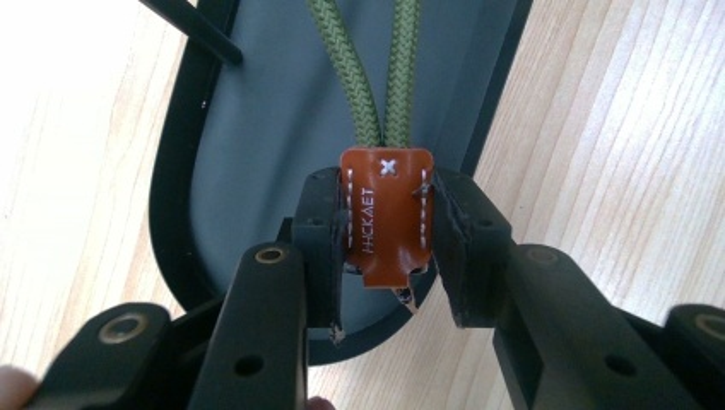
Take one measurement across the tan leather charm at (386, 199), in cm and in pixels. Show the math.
Physical span ≈ 3.9 cm
Edges: (386, 149), (386, 286)
Span in the image = 286 − 149 = 137 px
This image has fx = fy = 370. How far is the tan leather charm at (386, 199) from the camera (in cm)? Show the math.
Depth = focal length × physical span / span in the image = 370 × 3.9 / 137 = 10.5 cm
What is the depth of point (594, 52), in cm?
19.6
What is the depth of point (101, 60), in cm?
21.5
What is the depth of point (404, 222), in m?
0.103
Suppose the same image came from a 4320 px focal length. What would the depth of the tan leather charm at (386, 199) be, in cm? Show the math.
Depth = focal length × physical span / span in the image = 4320 × 3.9 / 137 = 123.0 cm
